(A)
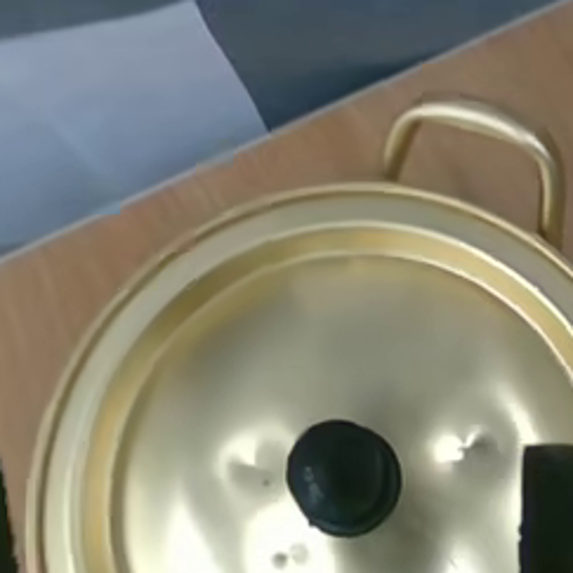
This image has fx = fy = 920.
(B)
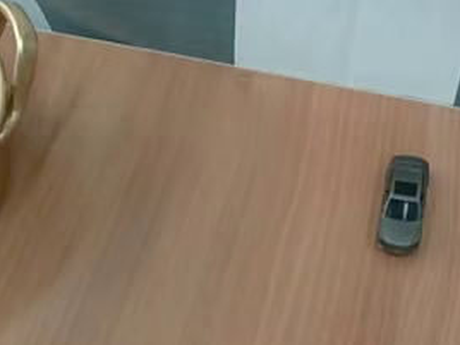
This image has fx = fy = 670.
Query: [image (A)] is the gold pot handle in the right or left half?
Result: right
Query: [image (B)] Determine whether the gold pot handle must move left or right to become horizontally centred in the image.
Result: right
